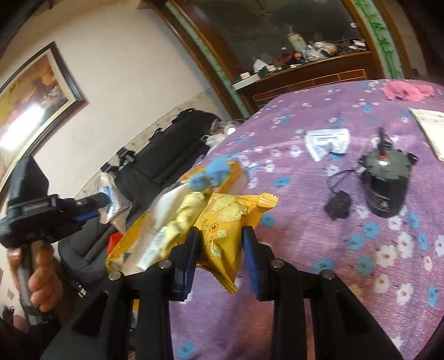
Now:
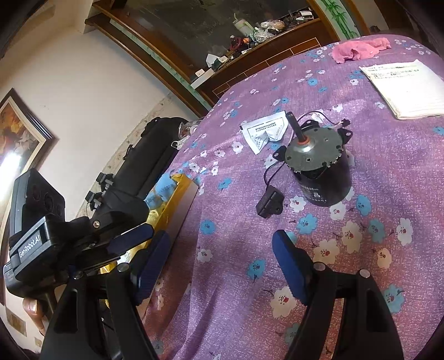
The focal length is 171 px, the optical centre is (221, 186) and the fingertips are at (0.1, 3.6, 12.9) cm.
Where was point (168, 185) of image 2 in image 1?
[221, 169]
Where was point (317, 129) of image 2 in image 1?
[390, 149]
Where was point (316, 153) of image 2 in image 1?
[392, 167]
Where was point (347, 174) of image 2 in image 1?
[404, 193]
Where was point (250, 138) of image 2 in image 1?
[311, 145]
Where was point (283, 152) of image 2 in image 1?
[364, 160]
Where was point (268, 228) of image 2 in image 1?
[334, 230]
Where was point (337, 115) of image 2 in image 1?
[394, 145]
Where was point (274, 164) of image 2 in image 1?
[338, 174]
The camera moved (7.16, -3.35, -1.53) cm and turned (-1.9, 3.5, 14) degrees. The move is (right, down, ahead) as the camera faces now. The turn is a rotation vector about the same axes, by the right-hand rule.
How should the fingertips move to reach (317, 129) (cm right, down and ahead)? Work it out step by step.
Same point in image 1: (390, 149)
Lens distortion: too large to triangulate
Estimated depth ≈ 13.7 cm
Right of the camera ≈ 9.1 cm
Down from the camera ≈ -5.5 cm
From the fingertips = (right, down, depth) − fingertips = (9.1, -5.5, 13.7) − (0.1, 3.6, 12.9) = (9.0, -9.1, 0.8) cm
Would the fingertips close on that exact spot? no
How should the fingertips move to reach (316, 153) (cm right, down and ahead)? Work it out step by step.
Same point in image 1: (392, 167)
Lens distortion: too large to triangulate
Estimated depth ≈ 12.5 cm
Right of the camera ≈ 8.0 cm
Down from the camera ≈ -2.8 cm
From the fingertips = (right, down, depth) − fingertips = (8.0, -2.8, 12.5) − (0.1, 3.6, 12.9) = (7.9, -6.4, -0.4) cm
Would the fingertips close on that exact spot? no
